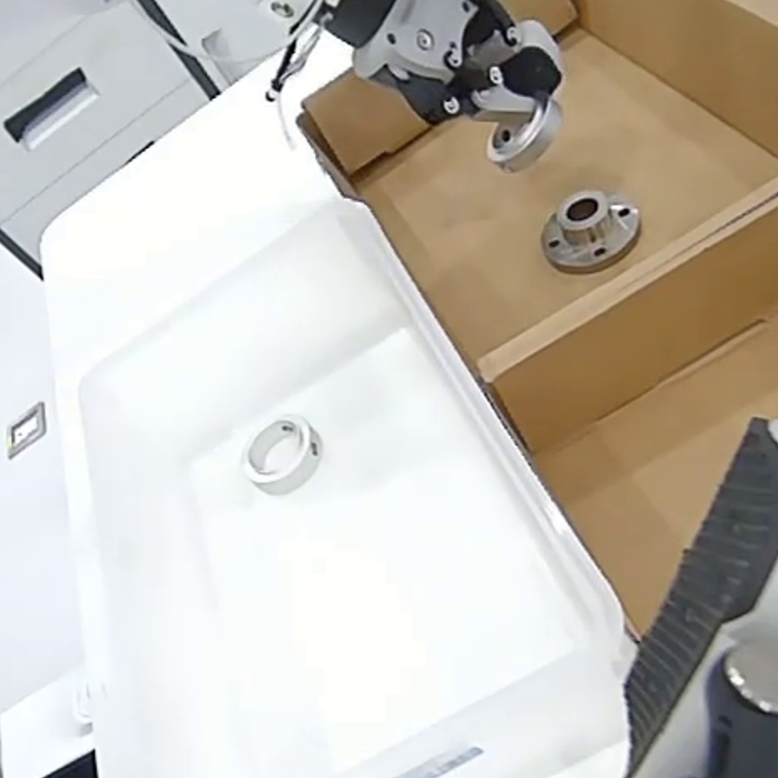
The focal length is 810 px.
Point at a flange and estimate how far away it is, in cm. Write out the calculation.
Position in the image: (590, 231)
Edge pixels: (555, 268), (625, 198)
Size in the image = sqrt((625 - 555)^2 + (268 - 198)^2) = 99 px
Real size ≈ 5.7 cm
Distance = focal length * real size / size in the image = 810 * 5.7 / 99 = 46.6 cm
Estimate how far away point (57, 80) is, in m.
1.02
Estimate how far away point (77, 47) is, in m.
1.00
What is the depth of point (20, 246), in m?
1.16
